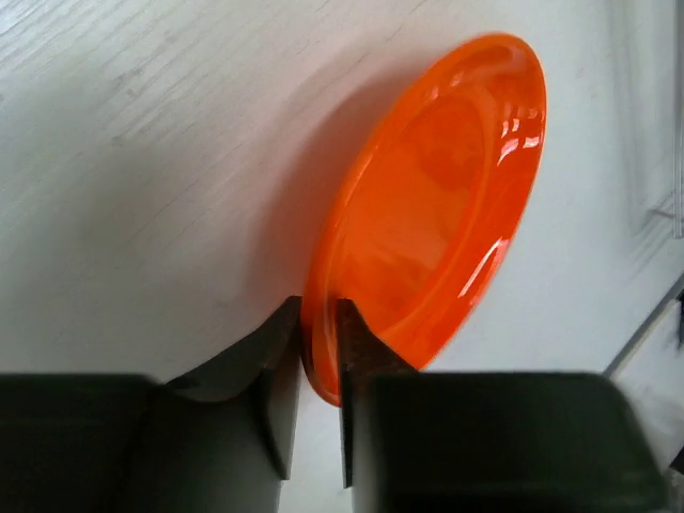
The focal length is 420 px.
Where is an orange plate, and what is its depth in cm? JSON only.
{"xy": [429, 207], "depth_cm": 19.2}
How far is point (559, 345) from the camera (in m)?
0.327
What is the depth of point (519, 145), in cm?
19.8
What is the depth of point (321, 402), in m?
0.204
